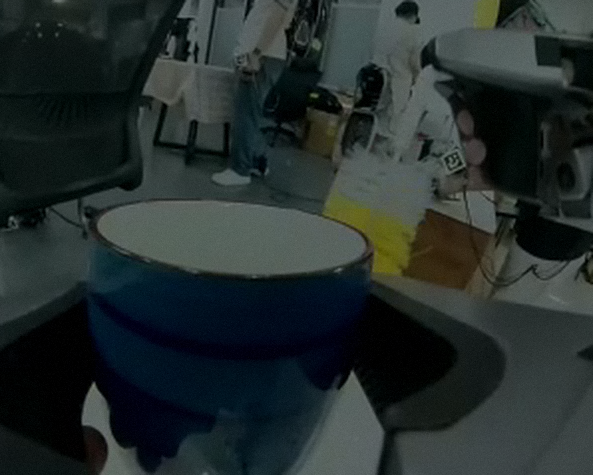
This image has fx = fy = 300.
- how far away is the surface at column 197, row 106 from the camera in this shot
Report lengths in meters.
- Maybe 1.739 metres.
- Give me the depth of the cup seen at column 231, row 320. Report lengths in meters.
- It's 0.075 metres away.
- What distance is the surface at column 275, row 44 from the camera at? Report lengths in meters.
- Maybe 1.422 metres.
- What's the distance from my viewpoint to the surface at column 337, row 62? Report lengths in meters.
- The surface at column 337, row 62 sits about 3.841 metres away.
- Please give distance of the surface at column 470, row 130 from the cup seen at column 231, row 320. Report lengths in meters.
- Roughly 0.201 metres.
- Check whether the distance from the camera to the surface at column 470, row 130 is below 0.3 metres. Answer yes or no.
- Yes
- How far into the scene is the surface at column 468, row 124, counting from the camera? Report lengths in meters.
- The surface at column 468, row 124 sits about 0.193 metres away.
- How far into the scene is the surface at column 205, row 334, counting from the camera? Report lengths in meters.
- It's about 0.075 metres away.
